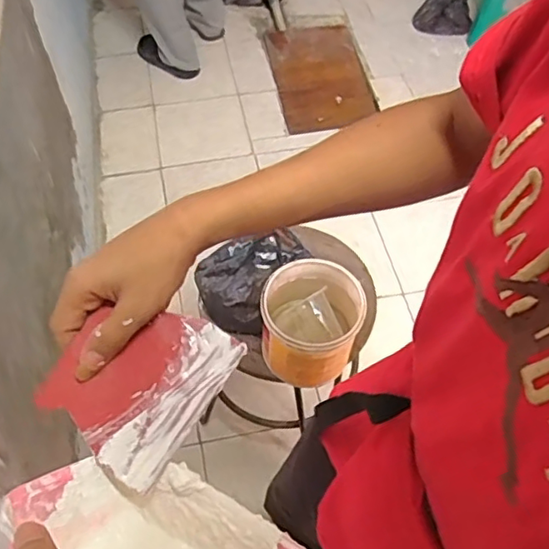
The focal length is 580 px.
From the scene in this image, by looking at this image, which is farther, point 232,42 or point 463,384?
point 232,42

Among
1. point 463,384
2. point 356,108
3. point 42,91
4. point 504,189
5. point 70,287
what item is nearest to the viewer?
point 504,189

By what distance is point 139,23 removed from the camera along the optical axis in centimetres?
233.6

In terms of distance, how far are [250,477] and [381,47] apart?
164.4 cm

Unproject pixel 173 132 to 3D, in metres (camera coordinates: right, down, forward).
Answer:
(-0.332, -0.465, 1.917)

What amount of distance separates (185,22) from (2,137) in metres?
1.163

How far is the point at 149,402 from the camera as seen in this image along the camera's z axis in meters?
0.419

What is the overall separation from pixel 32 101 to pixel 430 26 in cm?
167.2

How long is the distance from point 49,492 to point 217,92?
1.830m

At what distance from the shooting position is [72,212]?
1.364 meters

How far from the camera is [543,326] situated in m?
0.245

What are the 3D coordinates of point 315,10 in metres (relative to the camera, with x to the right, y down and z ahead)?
(0.161, -1.042, 2.316)

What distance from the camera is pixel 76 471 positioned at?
399 mm

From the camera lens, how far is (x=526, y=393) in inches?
9.81

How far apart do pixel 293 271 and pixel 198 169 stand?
3.316 feet

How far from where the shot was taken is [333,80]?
2164 mm

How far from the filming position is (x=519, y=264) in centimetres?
25.6

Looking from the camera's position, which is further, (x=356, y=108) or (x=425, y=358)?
(x=356, y=108)

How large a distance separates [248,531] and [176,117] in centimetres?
176.7

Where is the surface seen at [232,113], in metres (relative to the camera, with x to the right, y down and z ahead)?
(-0.141, -0.541, 1.968)

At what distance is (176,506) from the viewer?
0.402 meters

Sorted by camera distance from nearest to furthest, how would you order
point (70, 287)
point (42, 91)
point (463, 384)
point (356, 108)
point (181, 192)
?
point (463, 384) → point (70, 287) → point (42, 91) → point (181, 192) → point (356, 108)

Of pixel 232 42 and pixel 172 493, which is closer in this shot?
pixel 172 493
